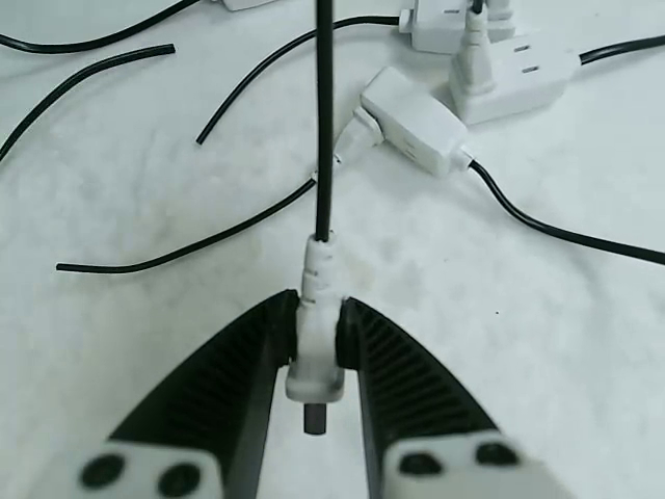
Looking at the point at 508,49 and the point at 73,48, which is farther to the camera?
the point at 73,48

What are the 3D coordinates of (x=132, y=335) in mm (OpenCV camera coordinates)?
(-90, 42, 220)

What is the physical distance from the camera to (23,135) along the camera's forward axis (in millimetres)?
273

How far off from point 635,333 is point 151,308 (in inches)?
8.14

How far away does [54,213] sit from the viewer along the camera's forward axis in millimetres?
251

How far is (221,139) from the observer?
24.8 cm

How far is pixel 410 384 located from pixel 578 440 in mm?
116

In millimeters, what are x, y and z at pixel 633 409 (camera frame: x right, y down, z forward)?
(114, 61, 176)

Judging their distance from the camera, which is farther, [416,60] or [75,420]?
[416,60]

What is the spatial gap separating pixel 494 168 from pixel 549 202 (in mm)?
28

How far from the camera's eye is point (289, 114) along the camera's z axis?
24.6 centimetres

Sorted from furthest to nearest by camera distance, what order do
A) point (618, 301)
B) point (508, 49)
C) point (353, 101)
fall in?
point (353, 101), point (508, 49), point (618, 301)

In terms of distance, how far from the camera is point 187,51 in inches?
10.72

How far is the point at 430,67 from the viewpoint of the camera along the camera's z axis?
241 mm

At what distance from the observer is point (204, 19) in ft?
0.914

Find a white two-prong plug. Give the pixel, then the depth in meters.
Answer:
(317, 348), 0.132 meters

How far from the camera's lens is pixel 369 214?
22.0 cm

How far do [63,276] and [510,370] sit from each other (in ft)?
0.698
